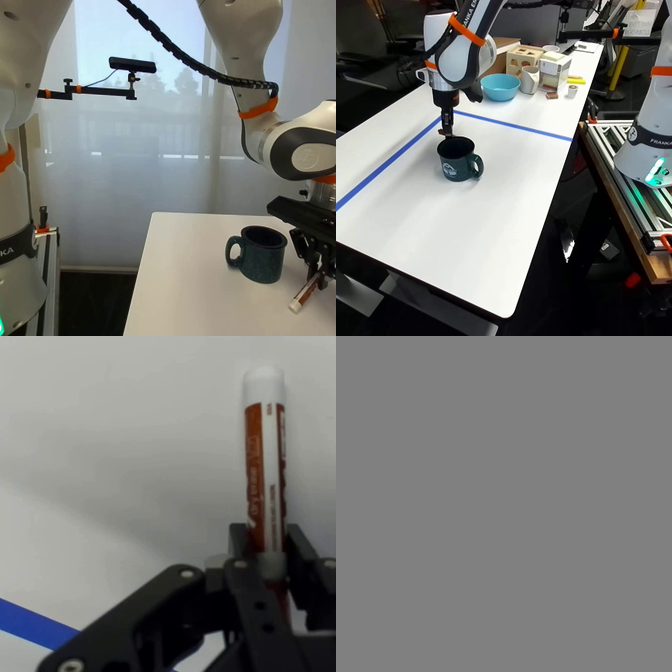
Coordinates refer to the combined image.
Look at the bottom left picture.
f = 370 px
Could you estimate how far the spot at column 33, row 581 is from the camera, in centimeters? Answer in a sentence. Measured from the camera, the spot at column 33, row 581 is 22.8 centimeters away.
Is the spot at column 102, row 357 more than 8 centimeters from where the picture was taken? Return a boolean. True
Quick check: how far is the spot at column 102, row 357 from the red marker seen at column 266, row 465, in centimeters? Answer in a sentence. In the real scene, the spot at column 102, row 357 and the red marker seen at column 266, row 465 are separated by 9.1 centimeters, point to point.
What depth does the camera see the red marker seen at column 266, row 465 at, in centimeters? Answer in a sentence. The depth of the red marker seen at column 266, row 465 is 15.3 centimeters.
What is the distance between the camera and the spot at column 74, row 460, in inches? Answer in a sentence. The spot at column 74, row 460 is at a depth of 7.7 inches.
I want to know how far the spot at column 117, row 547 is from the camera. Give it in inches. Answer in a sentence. From the lens, the spot at column 117, row 547 is about 8.5 inches away.
